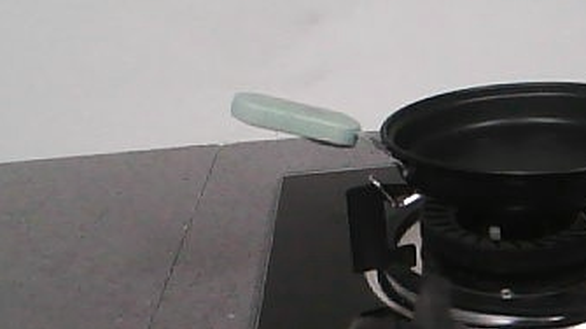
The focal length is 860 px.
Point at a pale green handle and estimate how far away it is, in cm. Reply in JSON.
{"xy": [263, 111], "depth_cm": 41.7}
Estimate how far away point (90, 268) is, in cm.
54.1
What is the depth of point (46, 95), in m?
0.715
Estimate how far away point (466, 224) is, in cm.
46.4
